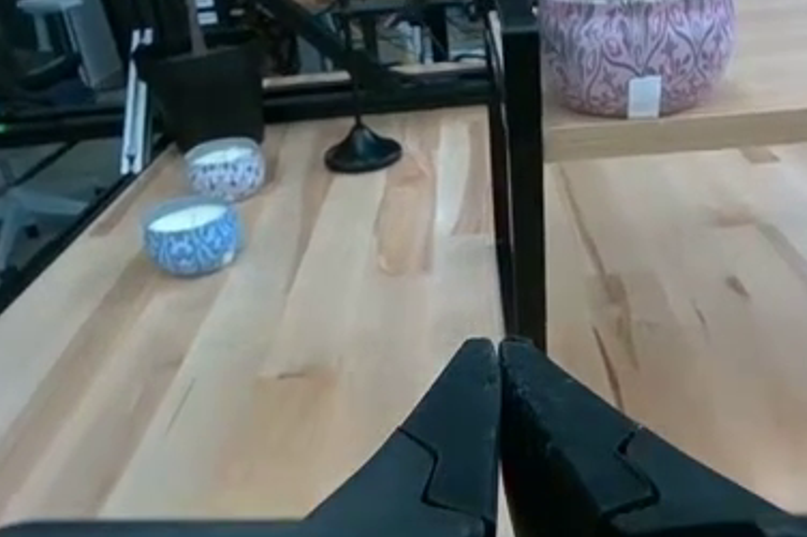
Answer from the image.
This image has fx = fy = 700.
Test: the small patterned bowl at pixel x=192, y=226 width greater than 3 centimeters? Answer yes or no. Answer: Yes
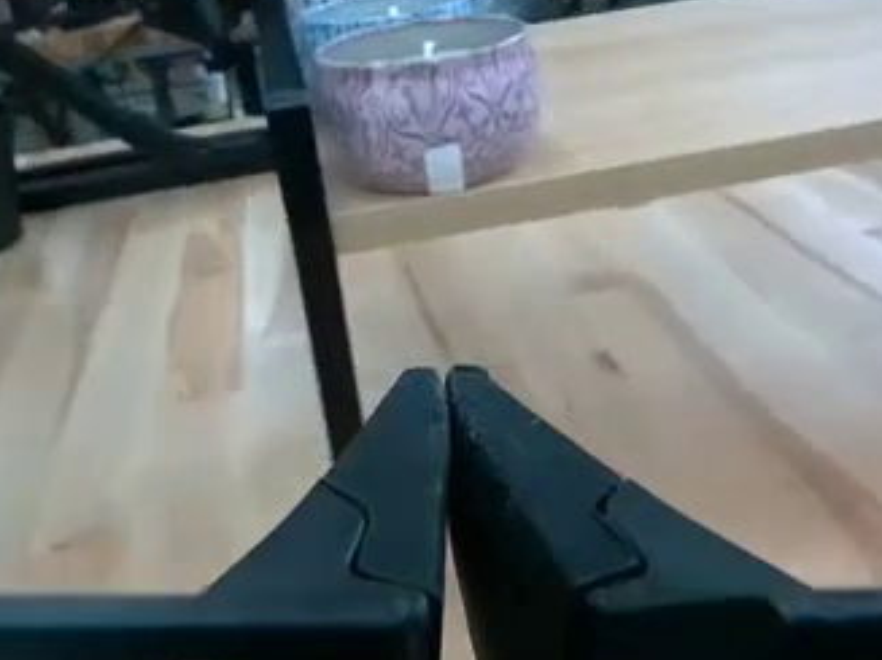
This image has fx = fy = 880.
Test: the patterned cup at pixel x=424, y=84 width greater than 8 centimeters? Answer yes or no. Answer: No
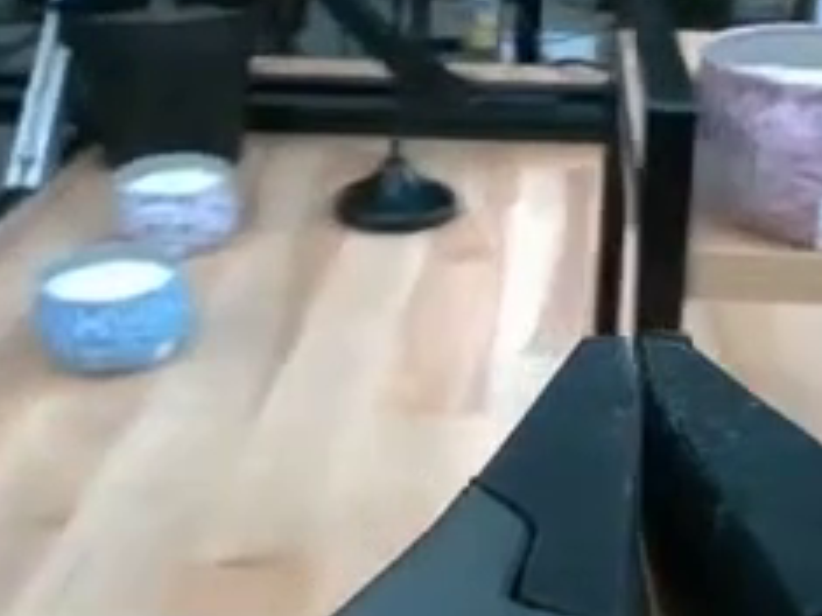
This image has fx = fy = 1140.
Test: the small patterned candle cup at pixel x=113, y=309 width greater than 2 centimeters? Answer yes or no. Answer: Yes
